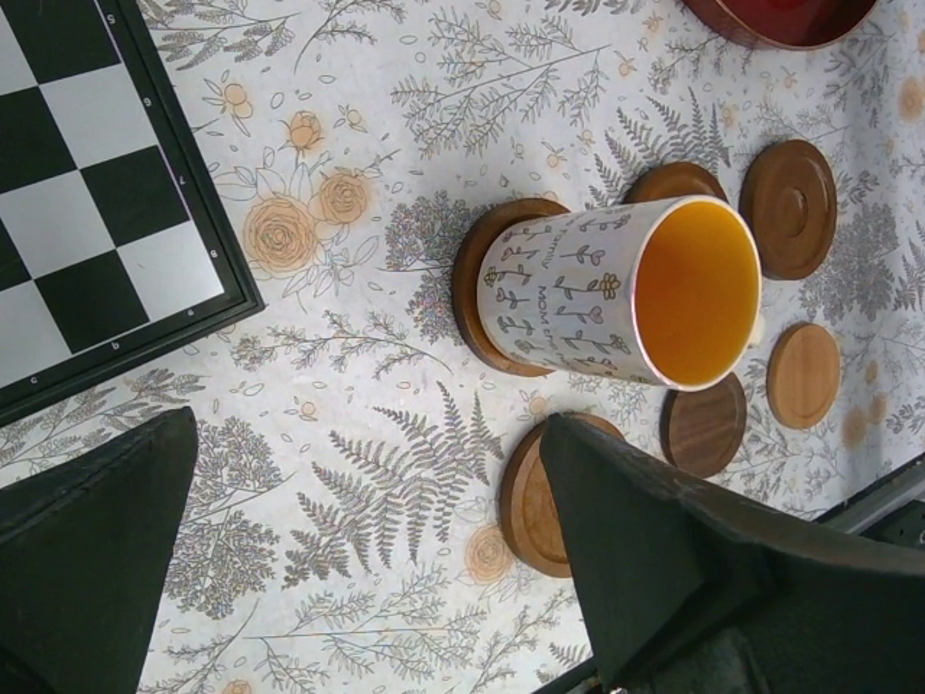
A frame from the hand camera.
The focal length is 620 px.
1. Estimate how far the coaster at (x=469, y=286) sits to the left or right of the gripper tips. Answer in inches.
2.1 inches right
